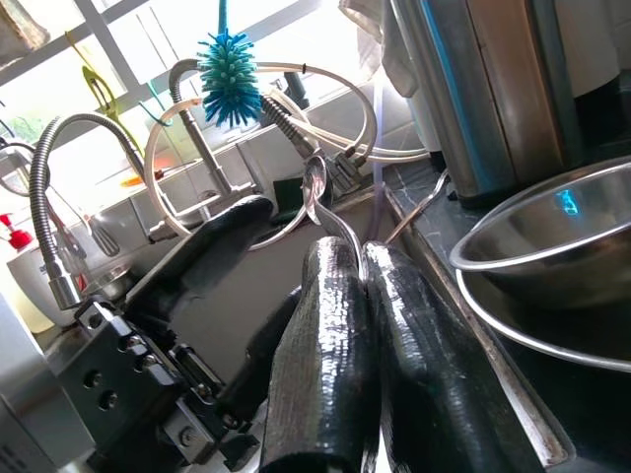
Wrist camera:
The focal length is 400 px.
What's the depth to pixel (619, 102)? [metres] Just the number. 0.418
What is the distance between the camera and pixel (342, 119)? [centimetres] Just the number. 55.6
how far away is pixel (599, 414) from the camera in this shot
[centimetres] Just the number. 15.0
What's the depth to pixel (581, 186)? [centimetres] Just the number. 22.5
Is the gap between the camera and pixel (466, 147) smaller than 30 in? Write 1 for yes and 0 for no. 1
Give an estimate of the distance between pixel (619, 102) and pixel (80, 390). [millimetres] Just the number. 531
